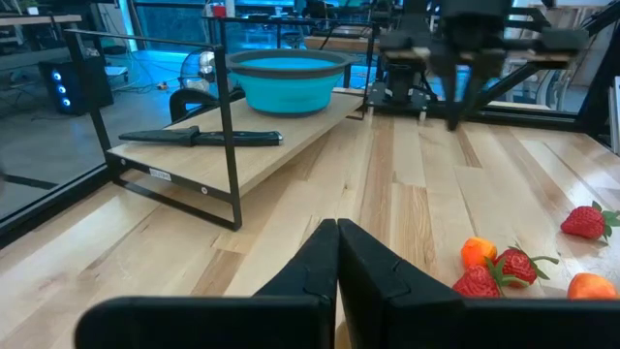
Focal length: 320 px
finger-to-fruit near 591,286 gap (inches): 10.1
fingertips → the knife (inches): 13.2
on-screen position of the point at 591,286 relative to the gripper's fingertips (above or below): below
